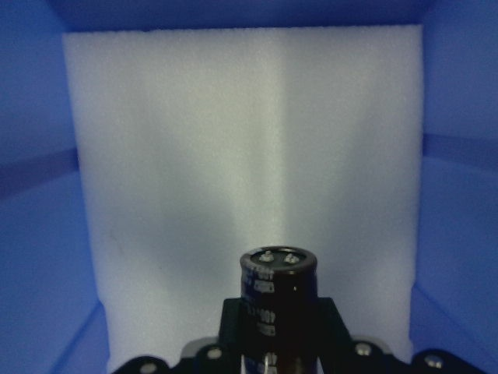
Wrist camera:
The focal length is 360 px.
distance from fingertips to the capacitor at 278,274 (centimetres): 4.2
